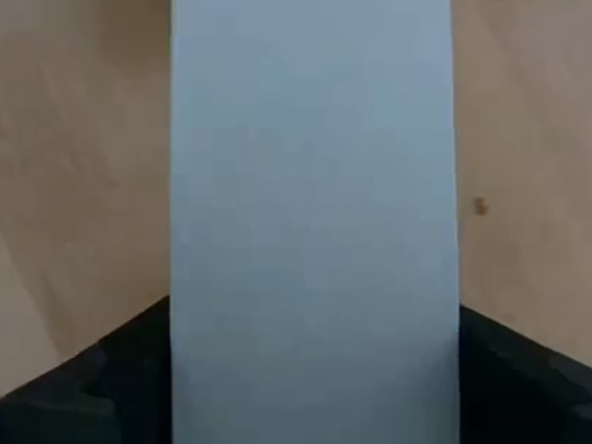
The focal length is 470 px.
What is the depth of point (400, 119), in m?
0.08
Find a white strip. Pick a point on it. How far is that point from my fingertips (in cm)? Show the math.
Where the fingertips would meet: pixel (309, 307), depth: about 10.9 cm
White strip: pixel (313, 209), depth: about 8.3 cm
Ahead = object depth - fingertip depth = 8.3 - 10.9 = -2.6 cm
Right of the fingertips: about -0.2 cm
Down from the fingertips: about -2.2 cm
Straight-line distance = sqrt(ahead^2 + right^2 + down^2) = sqrt((-2.6)^2 + (-0.2)^2 + (-2.2)^2) = 3.4 cm
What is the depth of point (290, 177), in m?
0.08
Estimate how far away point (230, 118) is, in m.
0.08
